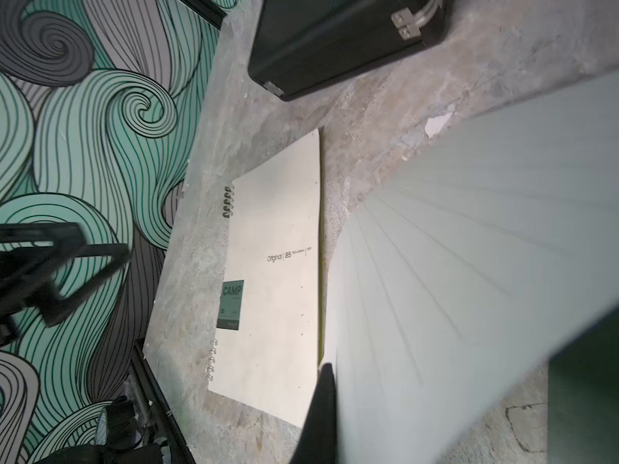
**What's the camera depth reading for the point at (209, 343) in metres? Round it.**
0.38

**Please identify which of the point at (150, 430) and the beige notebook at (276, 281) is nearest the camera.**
beige notebook at (276, 281)

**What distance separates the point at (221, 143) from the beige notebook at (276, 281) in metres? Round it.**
0.31

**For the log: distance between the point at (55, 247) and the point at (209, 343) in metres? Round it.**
0.25

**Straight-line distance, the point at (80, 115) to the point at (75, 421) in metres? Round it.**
0.57

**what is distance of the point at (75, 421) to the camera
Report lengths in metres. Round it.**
0.58

